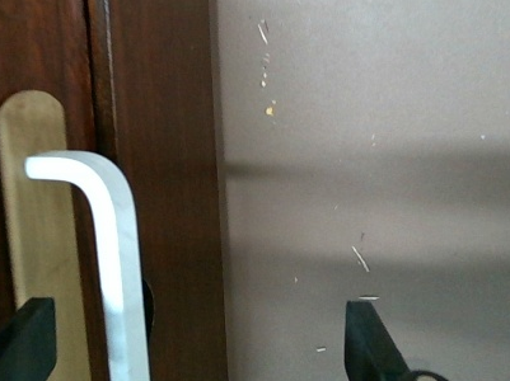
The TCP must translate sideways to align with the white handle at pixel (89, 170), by 3 centimeters left.
